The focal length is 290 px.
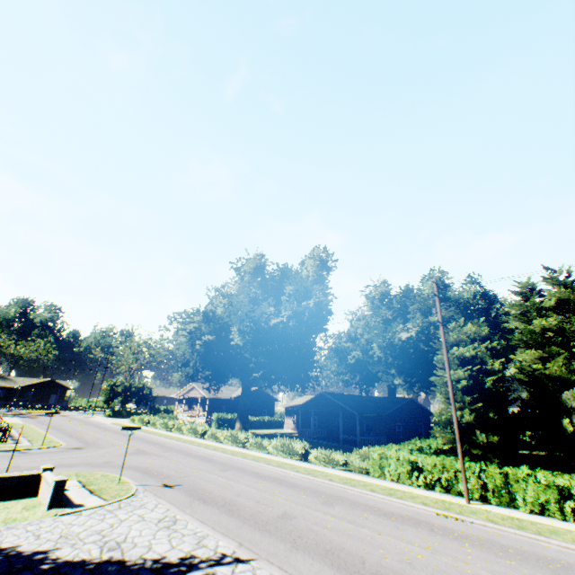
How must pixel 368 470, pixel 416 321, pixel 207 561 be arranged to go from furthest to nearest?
1. pixel 416 321
2. pixel 368 470
3. pixel 207 561

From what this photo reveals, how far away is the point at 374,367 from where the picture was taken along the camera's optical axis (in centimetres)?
4719

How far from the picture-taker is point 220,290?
4169 centimetres

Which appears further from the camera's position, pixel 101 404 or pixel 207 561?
pixel 101 404

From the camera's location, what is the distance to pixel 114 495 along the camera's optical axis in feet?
40.1

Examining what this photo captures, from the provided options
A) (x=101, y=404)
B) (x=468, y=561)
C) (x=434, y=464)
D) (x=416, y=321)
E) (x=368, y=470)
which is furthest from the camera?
(x=101, y=404)

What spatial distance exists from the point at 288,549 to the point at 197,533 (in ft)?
9.99

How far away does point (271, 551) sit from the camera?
853 centimetres

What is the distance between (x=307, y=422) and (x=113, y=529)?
38.7 meters

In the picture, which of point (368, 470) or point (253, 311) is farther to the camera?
point (253, 311)

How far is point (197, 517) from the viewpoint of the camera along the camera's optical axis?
34.8 ft

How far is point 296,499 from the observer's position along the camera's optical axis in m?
13.5

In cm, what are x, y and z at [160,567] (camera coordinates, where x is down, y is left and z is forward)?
(717, 326, 736)

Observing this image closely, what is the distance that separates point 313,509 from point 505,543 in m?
6.90

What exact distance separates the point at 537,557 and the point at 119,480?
17.0 meters

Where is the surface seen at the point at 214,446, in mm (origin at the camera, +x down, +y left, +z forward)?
(14595, 6701, 26312)

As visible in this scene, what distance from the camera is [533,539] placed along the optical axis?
10562mm

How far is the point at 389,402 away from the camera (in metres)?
37.4

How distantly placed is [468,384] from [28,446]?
35622 mm

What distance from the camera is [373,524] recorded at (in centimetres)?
1103

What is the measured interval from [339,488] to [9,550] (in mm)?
13614

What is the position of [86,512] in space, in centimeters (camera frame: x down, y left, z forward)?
(821, 733, 1049)

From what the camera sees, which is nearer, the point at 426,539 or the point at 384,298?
the point at 426,539
